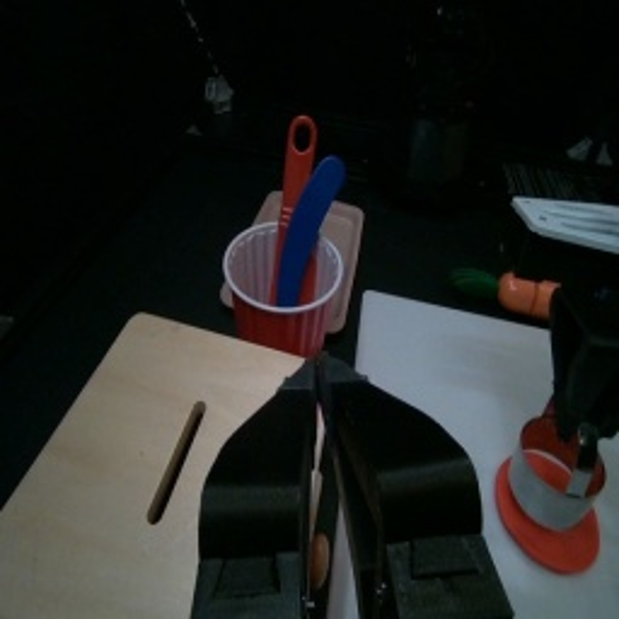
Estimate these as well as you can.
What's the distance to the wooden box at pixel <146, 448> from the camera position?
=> 21.5 cm.
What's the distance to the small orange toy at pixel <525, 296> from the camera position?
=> 43.1 cm.
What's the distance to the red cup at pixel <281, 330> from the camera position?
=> 30.5 cm.
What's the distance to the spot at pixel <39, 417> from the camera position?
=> 36.6 cm.
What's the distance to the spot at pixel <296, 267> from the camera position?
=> 34.7 cm.
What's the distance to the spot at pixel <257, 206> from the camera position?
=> 61.2 cm.
